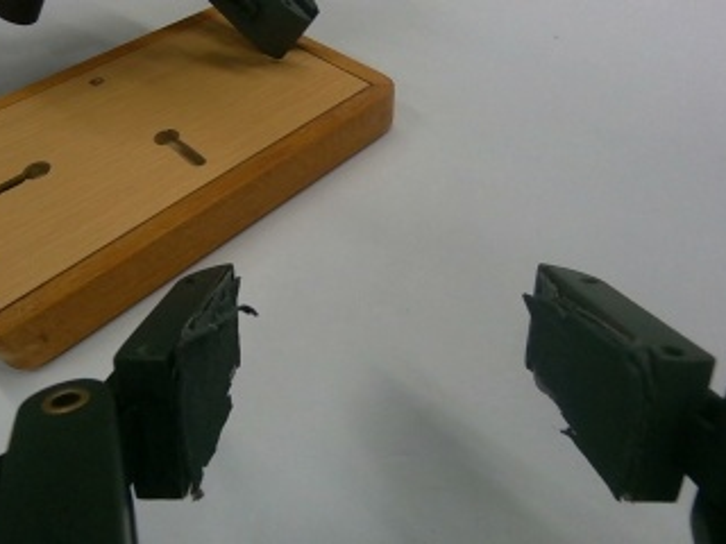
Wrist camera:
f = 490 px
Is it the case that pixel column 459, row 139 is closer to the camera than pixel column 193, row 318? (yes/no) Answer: No
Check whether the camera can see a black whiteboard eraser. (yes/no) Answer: No
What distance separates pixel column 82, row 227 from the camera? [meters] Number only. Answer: 0.156
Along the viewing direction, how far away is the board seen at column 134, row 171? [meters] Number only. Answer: 0.172
